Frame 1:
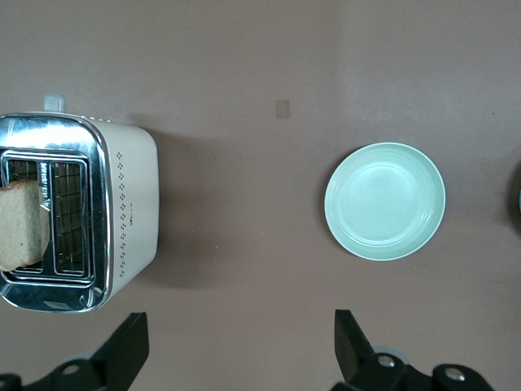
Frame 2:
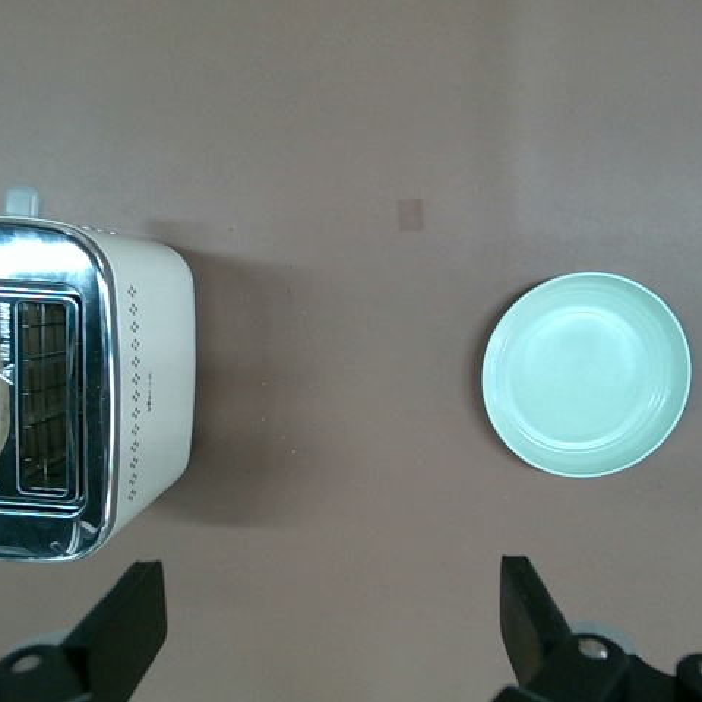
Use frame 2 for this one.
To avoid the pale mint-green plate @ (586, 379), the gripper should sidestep left.
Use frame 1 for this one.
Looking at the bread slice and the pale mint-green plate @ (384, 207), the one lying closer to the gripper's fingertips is the bread slice.
